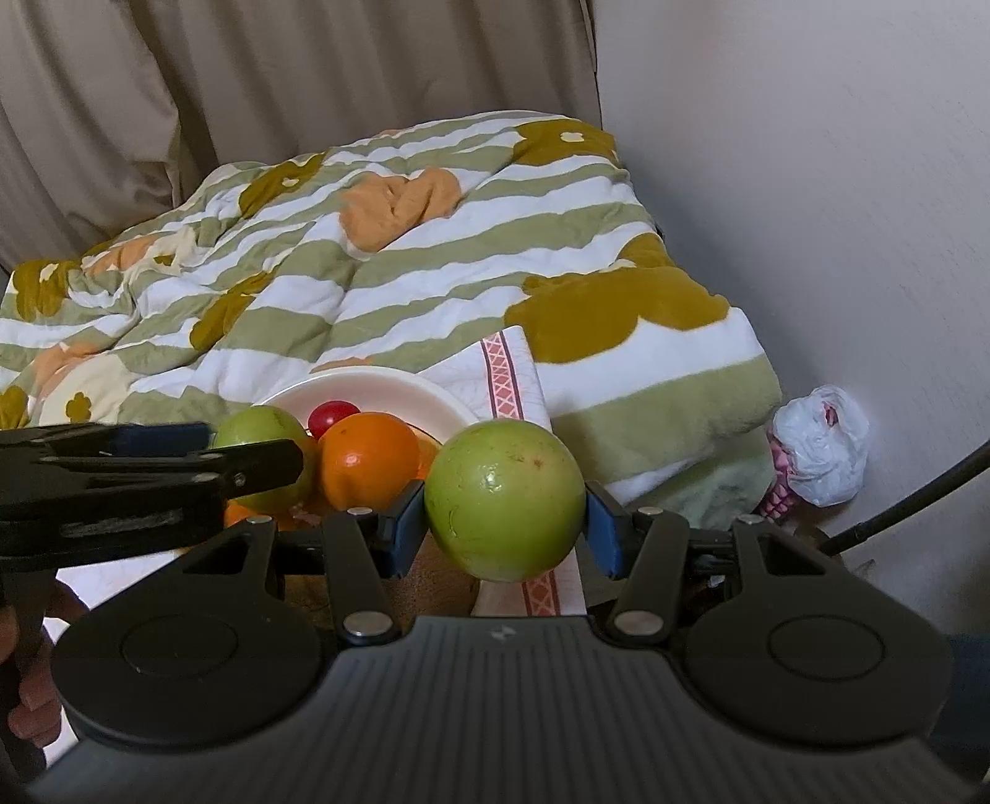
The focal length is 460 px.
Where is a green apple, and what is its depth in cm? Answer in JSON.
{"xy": [503, 487], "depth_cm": 11.5}
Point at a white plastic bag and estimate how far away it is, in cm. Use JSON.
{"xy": [823, 428], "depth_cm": 49.9}
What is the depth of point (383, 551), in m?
0.10
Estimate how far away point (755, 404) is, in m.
0.38
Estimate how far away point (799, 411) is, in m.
0.53
